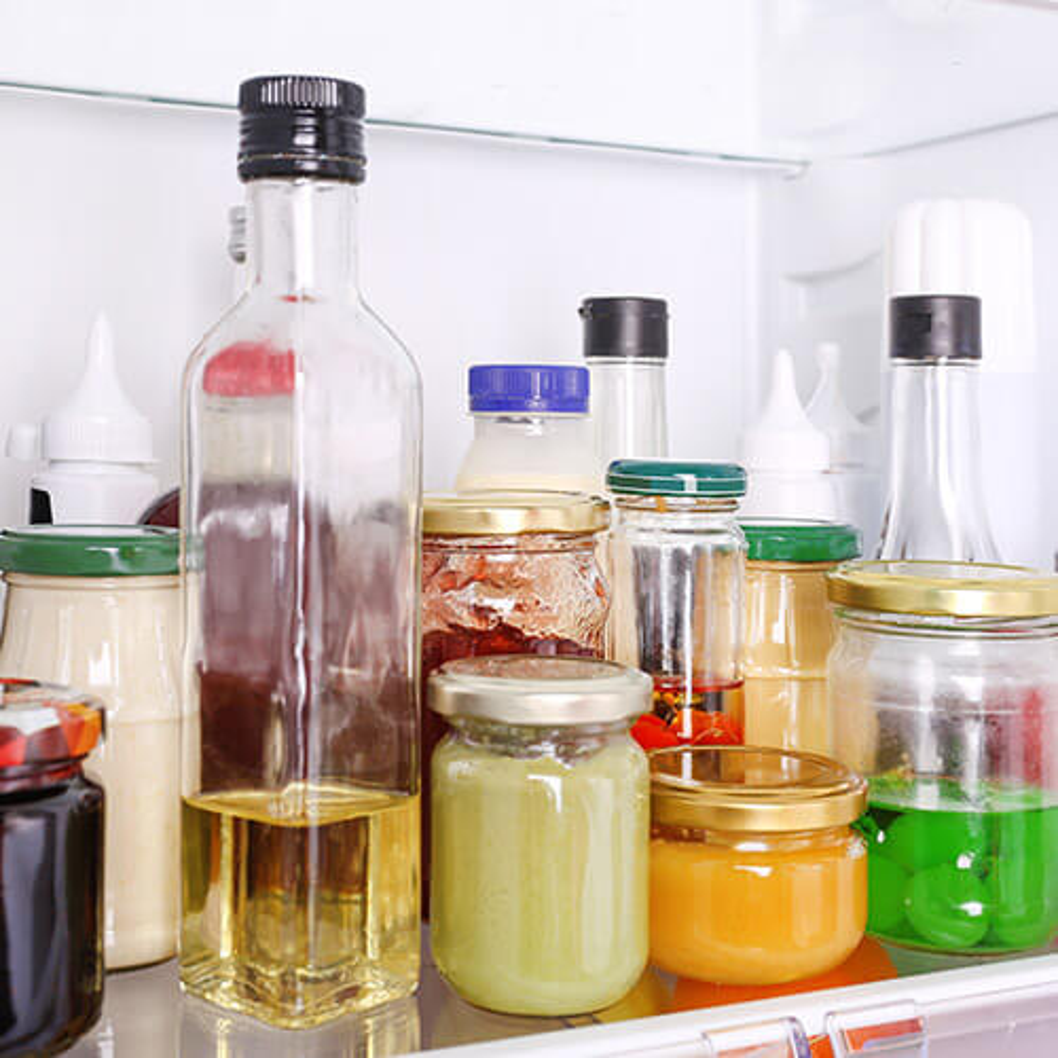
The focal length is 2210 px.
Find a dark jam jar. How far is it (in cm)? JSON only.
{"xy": [511, 585], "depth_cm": 66.3}
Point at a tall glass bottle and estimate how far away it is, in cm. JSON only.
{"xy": [301, 597], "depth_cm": 59.6}
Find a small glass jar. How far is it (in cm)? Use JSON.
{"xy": [540, 834], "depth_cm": 59.0}
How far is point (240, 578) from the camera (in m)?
0.598
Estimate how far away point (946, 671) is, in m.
0.658
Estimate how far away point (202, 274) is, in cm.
84.2
